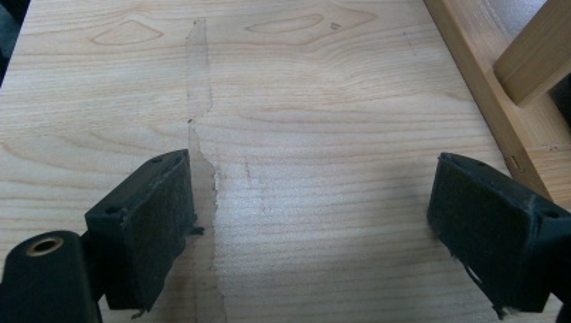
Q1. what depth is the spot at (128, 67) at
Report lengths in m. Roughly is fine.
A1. 0.13 m or so.

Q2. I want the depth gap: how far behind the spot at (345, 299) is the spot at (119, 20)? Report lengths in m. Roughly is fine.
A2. 0.05 m.

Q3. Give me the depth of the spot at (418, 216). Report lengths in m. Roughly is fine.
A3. Close to 0.10 m.

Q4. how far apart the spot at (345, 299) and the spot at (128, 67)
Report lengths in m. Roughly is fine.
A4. Just about 0.12 m.

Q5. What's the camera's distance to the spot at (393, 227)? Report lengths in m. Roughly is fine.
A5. It's 0.10 m away.

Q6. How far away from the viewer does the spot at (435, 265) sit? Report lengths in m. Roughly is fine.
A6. Estimated at 0.09 m.

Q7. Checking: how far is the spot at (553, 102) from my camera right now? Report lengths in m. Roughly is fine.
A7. Depth: 0.11 m.

